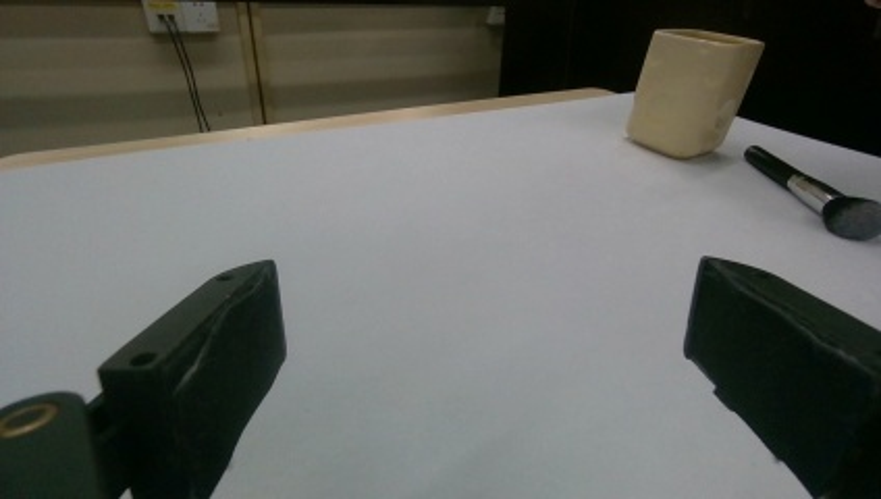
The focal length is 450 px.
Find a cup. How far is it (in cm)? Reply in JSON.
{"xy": [699, 67], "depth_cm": 40.2}
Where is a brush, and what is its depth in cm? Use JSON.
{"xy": [852, 213], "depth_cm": 33.4}
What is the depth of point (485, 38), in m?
1.756
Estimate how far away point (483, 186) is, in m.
0.366
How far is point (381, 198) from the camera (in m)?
0.335
